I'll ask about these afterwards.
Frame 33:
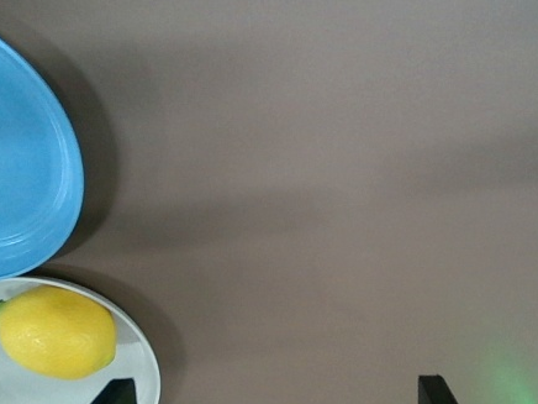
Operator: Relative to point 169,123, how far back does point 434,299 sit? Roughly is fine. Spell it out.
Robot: Six centimetres
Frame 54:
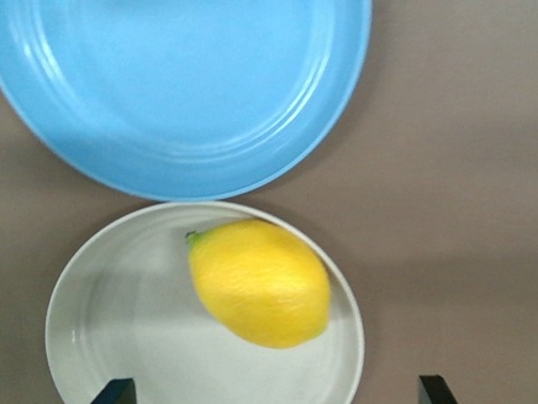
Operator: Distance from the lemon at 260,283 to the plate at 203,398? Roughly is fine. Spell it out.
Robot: Thirteen centimetres
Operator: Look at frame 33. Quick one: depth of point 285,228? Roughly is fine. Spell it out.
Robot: Thirty-seven centimetres
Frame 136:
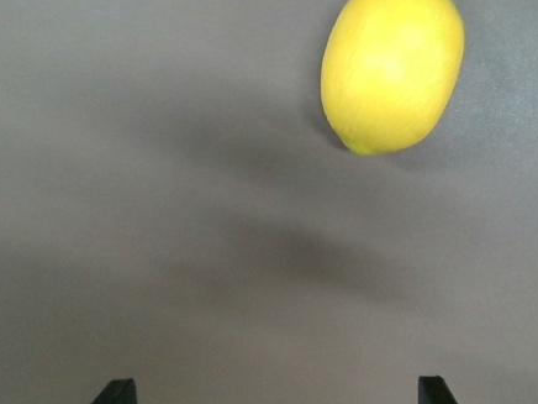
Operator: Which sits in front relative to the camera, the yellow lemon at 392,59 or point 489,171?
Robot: The yellow lemon at 392,59
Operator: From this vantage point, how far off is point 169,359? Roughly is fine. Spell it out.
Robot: Thirty centimetres
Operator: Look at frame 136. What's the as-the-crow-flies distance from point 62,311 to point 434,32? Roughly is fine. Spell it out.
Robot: Twenty-eight centimetres
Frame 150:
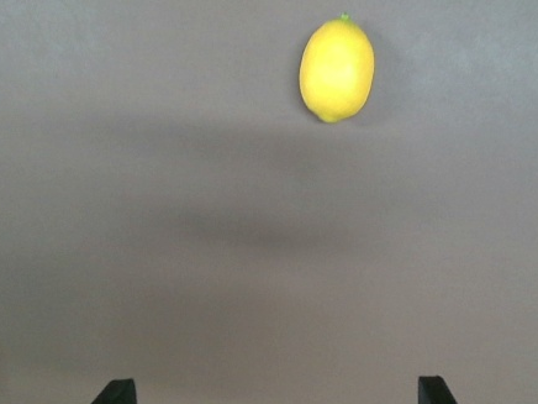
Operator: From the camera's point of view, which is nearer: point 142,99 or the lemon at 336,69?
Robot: The lemon at 336,69
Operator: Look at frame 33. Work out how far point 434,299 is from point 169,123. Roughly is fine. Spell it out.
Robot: Twenty-six centimetres
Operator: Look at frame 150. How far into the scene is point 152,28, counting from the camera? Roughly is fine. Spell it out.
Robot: Forty-seven centimetres
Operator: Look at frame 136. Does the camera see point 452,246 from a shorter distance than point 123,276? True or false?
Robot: True
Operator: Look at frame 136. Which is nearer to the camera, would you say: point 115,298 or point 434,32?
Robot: Point 434,32
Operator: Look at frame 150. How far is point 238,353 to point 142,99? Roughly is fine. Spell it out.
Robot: Twenty-nine centimetres
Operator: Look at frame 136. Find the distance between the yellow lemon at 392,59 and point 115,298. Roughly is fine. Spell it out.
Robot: Twenty-two centimetres
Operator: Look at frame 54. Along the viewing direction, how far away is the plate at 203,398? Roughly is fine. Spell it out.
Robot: Thirty-four centimetres
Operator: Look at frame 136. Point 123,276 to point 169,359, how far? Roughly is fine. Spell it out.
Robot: Six centimetres
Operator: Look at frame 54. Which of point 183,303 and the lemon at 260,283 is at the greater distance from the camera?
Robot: Point 183,303
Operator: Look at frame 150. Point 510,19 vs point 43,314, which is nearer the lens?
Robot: Point 510,19
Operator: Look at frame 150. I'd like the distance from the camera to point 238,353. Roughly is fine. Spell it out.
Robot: Fifty-three centimetres
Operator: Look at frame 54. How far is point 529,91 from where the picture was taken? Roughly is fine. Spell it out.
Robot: Twenty-six centimetres
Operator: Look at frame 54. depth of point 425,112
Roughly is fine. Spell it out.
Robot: Twenty-seven centimetres
